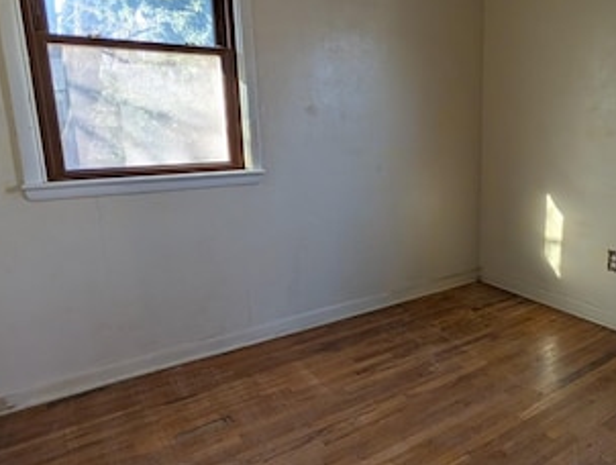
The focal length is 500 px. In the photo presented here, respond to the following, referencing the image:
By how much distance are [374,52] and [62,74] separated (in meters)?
1.55

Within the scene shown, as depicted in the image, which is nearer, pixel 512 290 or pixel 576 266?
pixel 576 266

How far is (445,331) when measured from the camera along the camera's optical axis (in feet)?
9.35

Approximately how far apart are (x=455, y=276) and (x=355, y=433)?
1811 millimetres

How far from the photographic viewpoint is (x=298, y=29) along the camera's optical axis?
2.74 meters

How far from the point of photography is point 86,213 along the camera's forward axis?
8.30 feet

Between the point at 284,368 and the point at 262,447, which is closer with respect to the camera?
the point at 262,447

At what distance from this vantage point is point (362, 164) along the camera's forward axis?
307cm

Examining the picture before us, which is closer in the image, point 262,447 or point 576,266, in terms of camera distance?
point 262,447

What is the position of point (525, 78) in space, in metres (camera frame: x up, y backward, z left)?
(1.01, -2.97, -1.42)

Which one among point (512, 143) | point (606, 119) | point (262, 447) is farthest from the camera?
point (512, 143)

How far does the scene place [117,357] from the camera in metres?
2.70

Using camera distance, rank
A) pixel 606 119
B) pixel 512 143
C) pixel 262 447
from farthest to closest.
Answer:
pixel 512 143
pixel 606 119
pixel 262 447

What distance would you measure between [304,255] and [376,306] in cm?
63

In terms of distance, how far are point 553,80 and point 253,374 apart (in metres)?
2.38

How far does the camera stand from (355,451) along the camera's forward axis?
6.39 ft

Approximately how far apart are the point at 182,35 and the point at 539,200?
2.24m

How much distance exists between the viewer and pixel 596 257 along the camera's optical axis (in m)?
2.65

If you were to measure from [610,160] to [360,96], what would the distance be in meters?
1.51

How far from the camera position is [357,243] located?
316 centimetres

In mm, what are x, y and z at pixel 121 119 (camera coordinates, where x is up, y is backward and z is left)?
(527, -2557, 787)

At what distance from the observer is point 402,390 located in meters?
2.30

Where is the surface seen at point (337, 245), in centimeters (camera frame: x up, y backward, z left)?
(-7, -310, -22)
